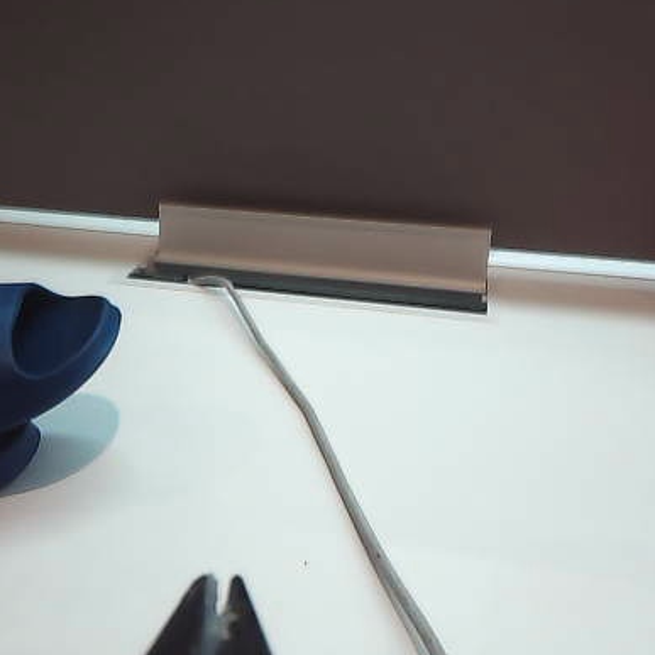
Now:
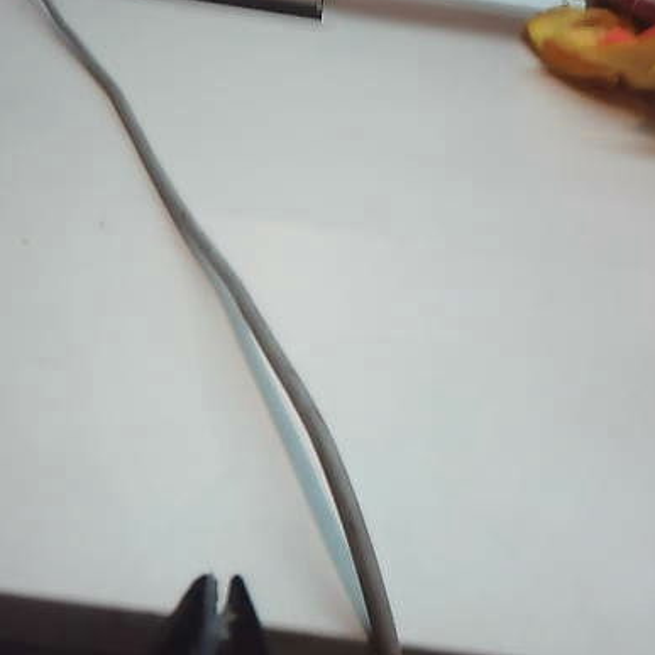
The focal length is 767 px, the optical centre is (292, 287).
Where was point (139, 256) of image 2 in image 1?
[339, 598]
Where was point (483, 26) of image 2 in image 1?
[648, 308]
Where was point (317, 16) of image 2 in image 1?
[483, 309]
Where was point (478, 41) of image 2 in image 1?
[644, 327]
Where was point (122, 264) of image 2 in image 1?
[324, 608]
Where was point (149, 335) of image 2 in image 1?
out of view
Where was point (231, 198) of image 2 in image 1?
[417, 528]
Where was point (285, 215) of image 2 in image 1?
[469, 547]
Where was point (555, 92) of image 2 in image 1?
out of view
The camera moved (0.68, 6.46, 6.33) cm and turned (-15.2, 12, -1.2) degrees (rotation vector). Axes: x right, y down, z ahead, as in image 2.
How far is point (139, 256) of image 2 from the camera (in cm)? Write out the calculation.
Same point in image 1: (339, 598)
Lens distortion: small
With the camera's turn undone = (339, 598) rotated by (15.2, -12, 1.2) degrees = (175, 380)
Disparity in y = 380 - 256 = 124 px
Pixels from centre = 380 - 287 = 93 px
Depth = (focal length * move down - pixels from centre * move ahead) / disparity = (767 * 6.46 - 93 * 6.33) / 124 = (4954.82 - 588.69) / 124 = 4366.13 / 124 = 35.2 cm
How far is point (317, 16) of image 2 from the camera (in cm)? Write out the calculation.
Same point in image 1: (483, 309)
Lens distortion: small
With the camera's turn undone = (483, 309) rotated by (15.2, -12, 1.2) degrees = (322, 106)
Disparity in y = 106 - 16 = 90 px
Pixels from centre = 106 - 287 = -181 px
Depth = (focal length * move down - pixels from centre * move ahead) / disparity = (767 * 6.46 - (-181) * 6.33) / 90 = (4954.82 - (-1145.73)) / 90 = 6100.55 / 90 = 67.8 cm
